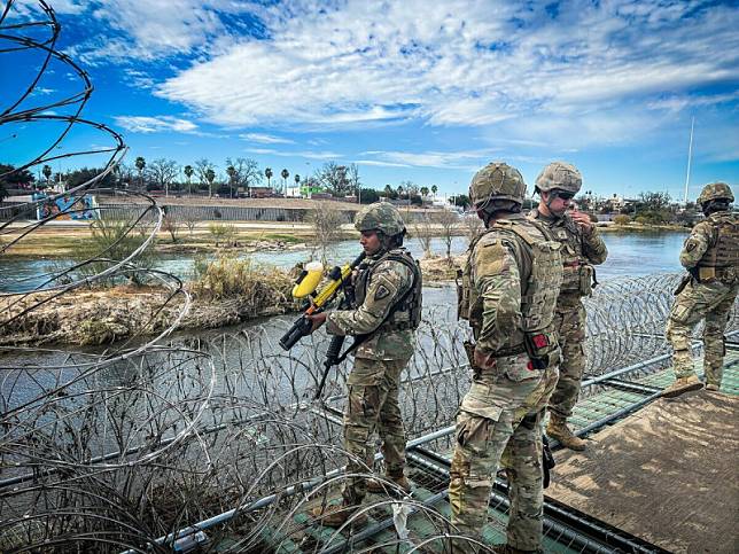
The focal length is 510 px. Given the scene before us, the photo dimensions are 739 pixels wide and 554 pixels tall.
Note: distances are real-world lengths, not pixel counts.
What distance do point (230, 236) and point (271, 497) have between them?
3299 centimetres

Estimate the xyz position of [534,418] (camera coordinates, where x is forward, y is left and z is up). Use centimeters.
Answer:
(289, -92, -79)

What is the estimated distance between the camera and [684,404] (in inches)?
203

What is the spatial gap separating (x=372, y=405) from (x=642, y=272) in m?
26.6

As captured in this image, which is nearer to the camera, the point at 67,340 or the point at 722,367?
the point at 722,367

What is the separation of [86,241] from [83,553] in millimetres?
16846

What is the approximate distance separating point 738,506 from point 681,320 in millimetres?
2565

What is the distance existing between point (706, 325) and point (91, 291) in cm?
1692

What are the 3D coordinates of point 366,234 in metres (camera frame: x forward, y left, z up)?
(3.59, 0.02, 0.30)

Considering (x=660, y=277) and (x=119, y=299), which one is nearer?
(x=660, y=277)

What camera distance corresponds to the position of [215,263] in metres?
16.3

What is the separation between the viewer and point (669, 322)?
5684mm

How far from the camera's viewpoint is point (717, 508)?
11.1 feet

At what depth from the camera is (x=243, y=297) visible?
16312 millimetres

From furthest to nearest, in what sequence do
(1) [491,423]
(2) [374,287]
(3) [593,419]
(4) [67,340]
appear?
(4) [67,340] → (3) [593,419] → (2) [374,287] → (1) [491,423]

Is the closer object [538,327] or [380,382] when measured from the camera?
[538,327]

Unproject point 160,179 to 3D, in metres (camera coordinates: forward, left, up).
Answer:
(72.00, 29.29, 13.64)

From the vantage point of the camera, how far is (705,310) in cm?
552

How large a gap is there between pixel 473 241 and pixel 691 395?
403cm

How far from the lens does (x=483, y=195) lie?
9.81ft

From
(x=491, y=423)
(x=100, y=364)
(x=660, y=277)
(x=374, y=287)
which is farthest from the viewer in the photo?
(x=660, y=277)

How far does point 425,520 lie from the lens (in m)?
3.51

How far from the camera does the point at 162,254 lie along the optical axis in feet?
91.9
